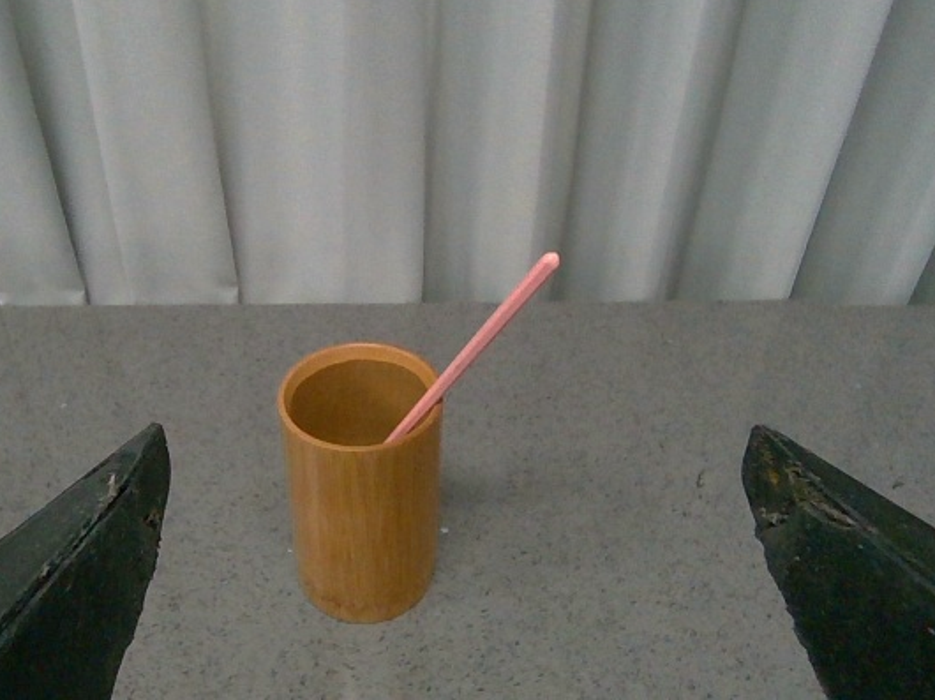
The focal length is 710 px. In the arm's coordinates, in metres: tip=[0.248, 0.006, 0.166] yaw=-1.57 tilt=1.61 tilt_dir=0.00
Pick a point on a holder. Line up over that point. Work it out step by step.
Holder: pixel (360, 480)
Where the gripper would land: below the image
Gap right in the image ≈ -0.023 m
Gap up in the image ≈ 0.164 m
Image right, in the arm's axes = (cos(yaw), sin(yaw)) = (cos(-1.57), sin(-1.57)) = (0.001, -1.000)
Image up, in the arm's axes = (-sin(yaw), cos(yaw)) = (1.000, 0.001)
Move = gap right * image right + gap up * image up = -0.023 * (0.001, -1.000) + 0.164 * (1.000, 0.001) = (0.164, 0.023) m
Goal = tip + move = (0.248, 0.006) + (0.164, 0.023) = (0.412, 0.029) m
Distance to move = sqrt(0.164^2 + 0.023^2) = 0.166 m
Lined up before moving (within 0.02 m)? 0.166 >= 0.02, so no
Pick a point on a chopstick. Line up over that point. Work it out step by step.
Chopstick: pixel (475, 346)
Where the gripper would land: below the image
Gap right in the image ≈ 0.030 m
Gap up in the image ≈ 0.186 m
Image right, in the arm's axes = (cos(yaw), sin(yaw)) = (cos(-1.57), sin(-1.57)) = (0.001, -1.000)
Image up, in the arm's axes = (-sin(yaw), cos(yaw)) = (1.000, 0.001)
Move = gap right * image right + gap up * image up = 0.030 * (0.001, -1.000) + 0.186 * (1.000, 0.001) = (0.186, -0.030) m
Goal = tip + move = (0.248, 0.006) + (0.186, -0.030) = (0.434, -0.024) m
Distance to move = sqrt(0.186^2 + (-0.030)^2) = 0.188 m
Lined up before moving (within 0.02 m)? 0.188 >= 0.02, so no
